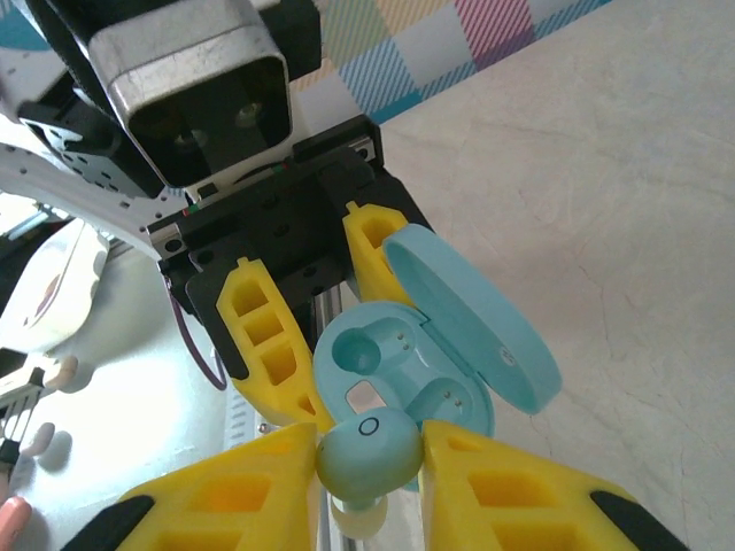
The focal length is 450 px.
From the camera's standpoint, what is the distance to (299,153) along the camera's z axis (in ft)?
0.567

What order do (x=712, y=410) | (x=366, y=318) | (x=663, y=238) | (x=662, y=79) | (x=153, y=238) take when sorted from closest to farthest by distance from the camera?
(x=366, y=318)
(x=153, y=238)
(x=712, y=410)
(x=663, y=238)
(x=662, y=79)

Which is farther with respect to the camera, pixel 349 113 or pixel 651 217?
pixel 349 113

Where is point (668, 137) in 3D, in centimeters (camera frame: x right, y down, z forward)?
(27.7, -12.6, 40.3)

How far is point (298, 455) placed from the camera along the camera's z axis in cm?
7.5

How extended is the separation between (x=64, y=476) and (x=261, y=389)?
590 mm

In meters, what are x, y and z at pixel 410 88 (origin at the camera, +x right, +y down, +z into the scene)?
(0.071, -0.276, 0.660)

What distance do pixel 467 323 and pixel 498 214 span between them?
357 mm

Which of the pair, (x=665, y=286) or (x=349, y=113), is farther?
(x=349, y=113)

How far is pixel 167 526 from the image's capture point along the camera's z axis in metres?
0.057

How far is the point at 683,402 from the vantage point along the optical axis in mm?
293

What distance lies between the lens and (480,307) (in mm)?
102

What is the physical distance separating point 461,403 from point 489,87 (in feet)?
1.741

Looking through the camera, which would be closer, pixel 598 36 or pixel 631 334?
pixel 631 334

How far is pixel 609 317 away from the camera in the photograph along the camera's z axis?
0.344 meters

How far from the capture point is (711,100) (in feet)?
1.319

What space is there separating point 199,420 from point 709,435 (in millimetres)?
457

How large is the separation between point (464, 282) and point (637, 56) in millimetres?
511

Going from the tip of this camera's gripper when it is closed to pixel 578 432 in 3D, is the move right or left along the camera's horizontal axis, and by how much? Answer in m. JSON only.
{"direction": "right", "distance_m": 0.149}

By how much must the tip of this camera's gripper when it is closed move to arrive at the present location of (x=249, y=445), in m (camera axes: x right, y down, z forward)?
(-0.021, -0.005, -0.014)

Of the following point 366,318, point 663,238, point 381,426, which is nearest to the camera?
point 381,426

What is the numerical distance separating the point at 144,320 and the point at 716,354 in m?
0.669

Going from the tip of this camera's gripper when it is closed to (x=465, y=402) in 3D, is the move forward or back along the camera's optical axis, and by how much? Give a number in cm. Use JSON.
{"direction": "forward", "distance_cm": 3.4}

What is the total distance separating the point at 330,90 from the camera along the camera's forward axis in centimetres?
64.8

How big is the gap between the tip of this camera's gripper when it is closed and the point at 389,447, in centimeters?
1.2

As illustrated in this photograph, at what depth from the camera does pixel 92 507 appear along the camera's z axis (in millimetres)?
508

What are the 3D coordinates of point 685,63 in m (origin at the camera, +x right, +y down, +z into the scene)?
(0.316, -0.209, 0.438)
